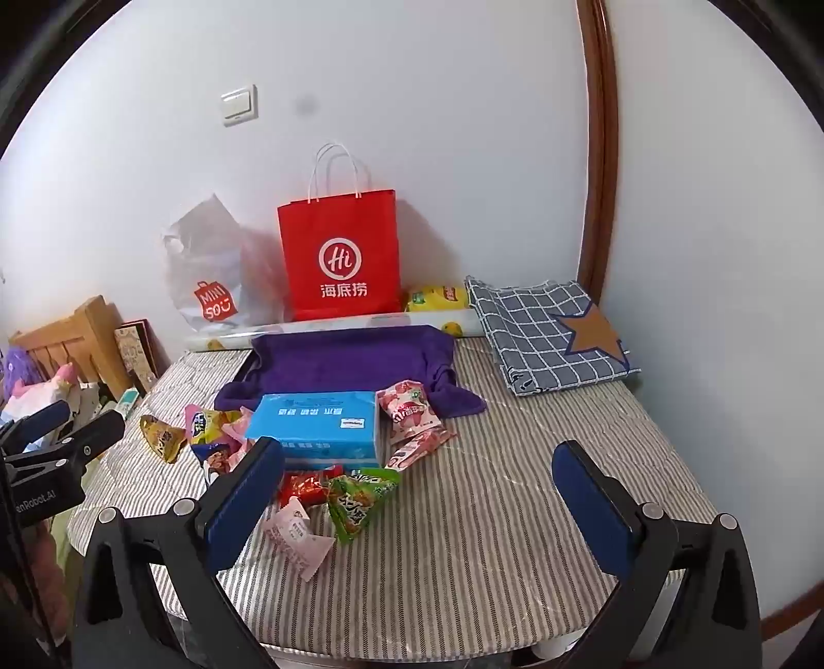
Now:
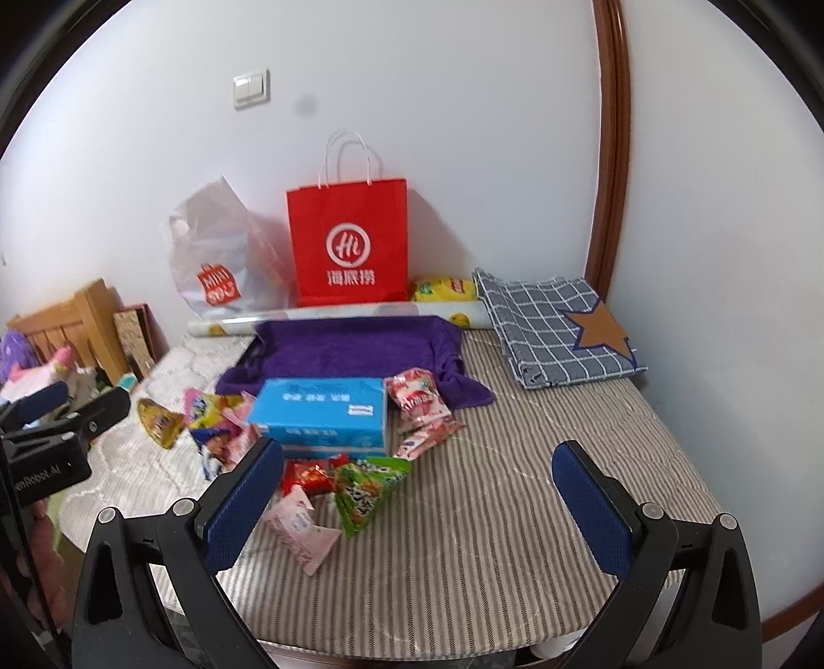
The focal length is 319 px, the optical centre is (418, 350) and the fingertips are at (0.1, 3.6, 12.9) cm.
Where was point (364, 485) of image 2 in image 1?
[356, 496]
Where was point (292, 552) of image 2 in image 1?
[290, 560]
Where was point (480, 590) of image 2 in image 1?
[470, 595]
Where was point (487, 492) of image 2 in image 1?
[477, 500]
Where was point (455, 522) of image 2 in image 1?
[445, 530]
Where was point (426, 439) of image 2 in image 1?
[417, 449]
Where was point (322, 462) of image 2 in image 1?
[317, 474]
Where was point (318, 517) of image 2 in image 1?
[314, 526]
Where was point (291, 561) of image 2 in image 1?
[289, 568]
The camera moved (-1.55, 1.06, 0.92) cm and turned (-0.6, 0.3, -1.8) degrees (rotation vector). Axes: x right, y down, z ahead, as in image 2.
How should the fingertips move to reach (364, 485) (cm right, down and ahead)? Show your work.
Match in image 1: (356, 496)
Lens distortion: too large to triangulate
Estimated depth ≈ 26.4 cm
Right of the camera ≈ -4.8 cm
Down from the camera ≈ 12.1 cm
From the fingertips = (right, down, depth) - fingertips = (-4.8, 12.1, 26.4) - (0.1, 3.6, 12.9) = (-4.9, 8.5, 13.5) cm
Between the fingers? no
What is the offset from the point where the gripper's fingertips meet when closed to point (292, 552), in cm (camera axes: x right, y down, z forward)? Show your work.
Match in image 1: (290, 560)
Lens distortion: too large to triangulate
Estimated depth ≈ 23.3 cm
Right of the camera ≈ -11.7 cm
Down from the camera ≈ 18.7 cm
From the fingertips = (right, down, depth) - fingertips = (-11.7, 18.7, 23.3) - (0.1, 3.6, 12.9) = (-11.8, 15.1, 10.4) cm
Between the fingers? no
